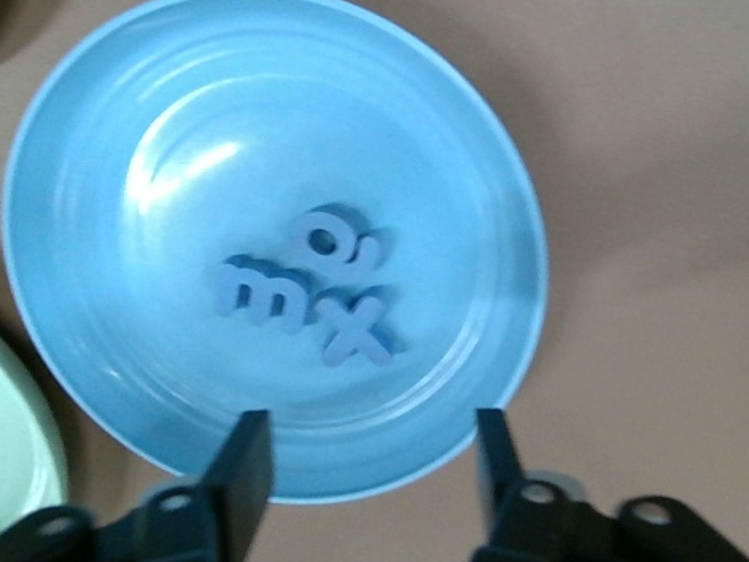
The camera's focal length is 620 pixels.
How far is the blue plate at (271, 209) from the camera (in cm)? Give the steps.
Physical size ≈ 19.1 cm
Opposite edges: (9, 168), (543, 314)
Apparent size = sqrt((543 - 9)^2 + (314 - 168)^2) = 554 px
Distance from the camera = focal length * physical size / apparent size = 620 * 19.1 / 554 = 21.4 cm
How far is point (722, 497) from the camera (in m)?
0.25
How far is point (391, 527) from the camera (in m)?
0.27
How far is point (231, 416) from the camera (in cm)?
25.2
